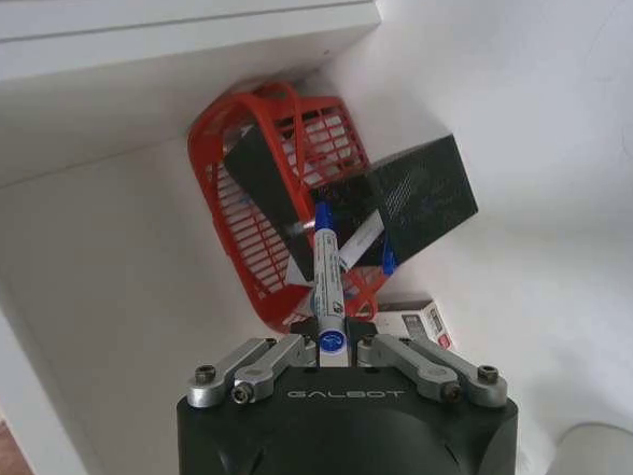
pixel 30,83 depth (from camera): 214 millimeters
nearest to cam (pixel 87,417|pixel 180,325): Pixel 87,417
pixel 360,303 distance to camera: 398 millimeters
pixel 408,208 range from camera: 316 millimeters
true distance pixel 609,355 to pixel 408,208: 197 millimeters
